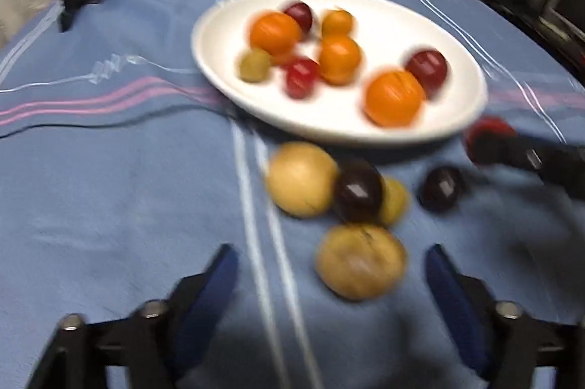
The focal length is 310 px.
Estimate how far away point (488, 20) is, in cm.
44.6
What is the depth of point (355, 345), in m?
0.12
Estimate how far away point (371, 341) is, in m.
0.12
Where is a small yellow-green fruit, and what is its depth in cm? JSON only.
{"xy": [393, 202], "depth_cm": 15.7}
